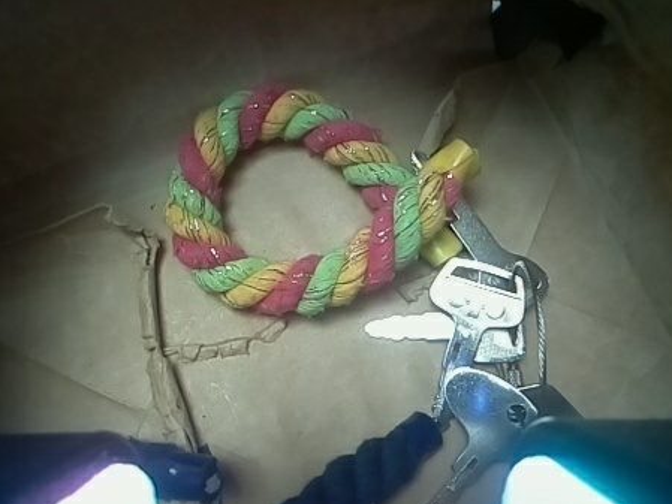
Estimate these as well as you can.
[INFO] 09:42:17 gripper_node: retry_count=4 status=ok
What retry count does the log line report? 4 retries
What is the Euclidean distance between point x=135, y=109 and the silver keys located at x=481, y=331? 13.6 cm
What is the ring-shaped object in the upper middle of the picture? It is a loop of twisted pink, green and yellow rope.
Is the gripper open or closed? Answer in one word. Open
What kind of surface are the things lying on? They are lying on a creased, brown, paper-like surface.
